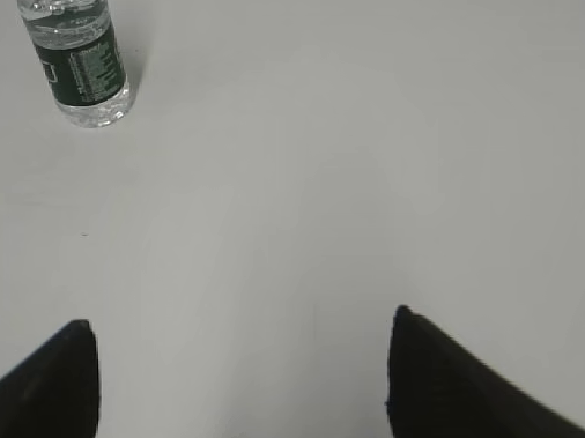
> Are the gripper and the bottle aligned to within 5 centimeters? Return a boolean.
False
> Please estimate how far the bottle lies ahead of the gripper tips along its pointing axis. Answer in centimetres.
That'd be 32.6 centimeters.
